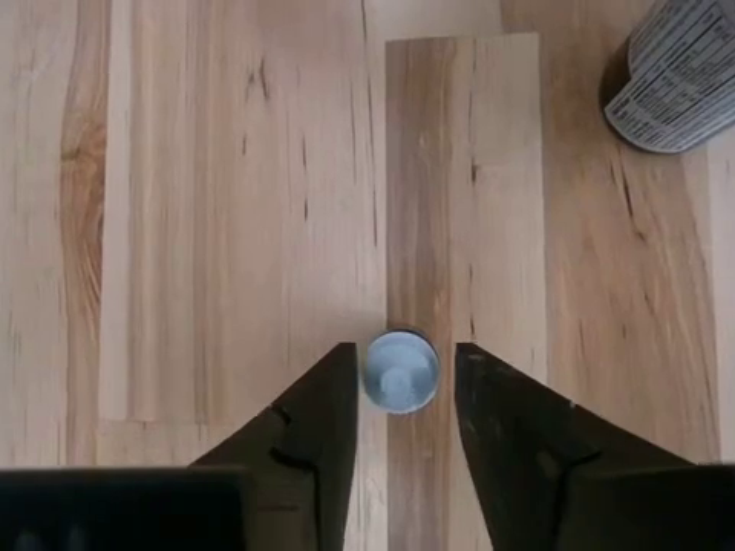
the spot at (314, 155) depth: 146 millimeters.
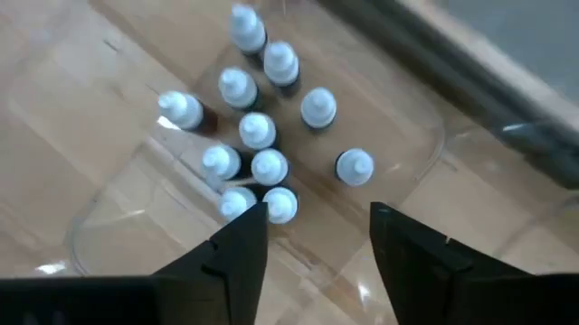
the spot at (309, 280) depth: 182 millimeters.
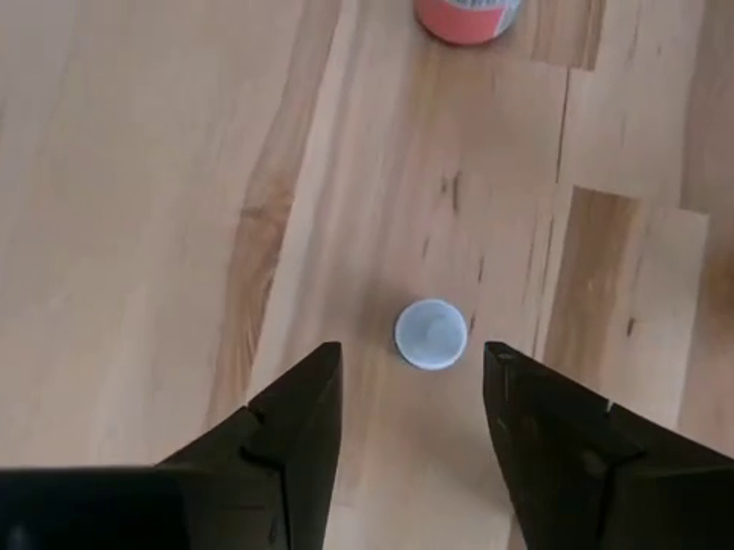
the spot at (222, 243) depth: 159 millimeters.
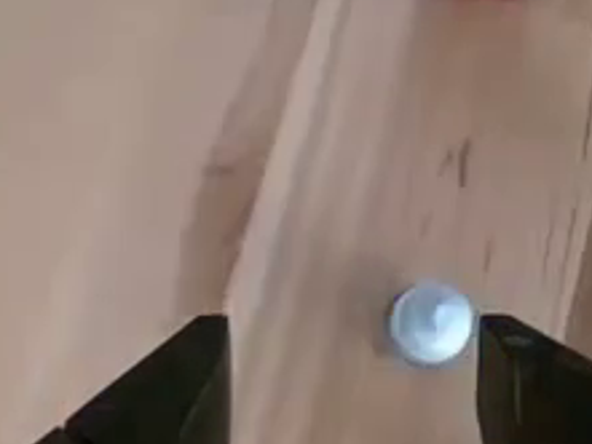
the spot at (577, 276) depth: 232 millimeters.
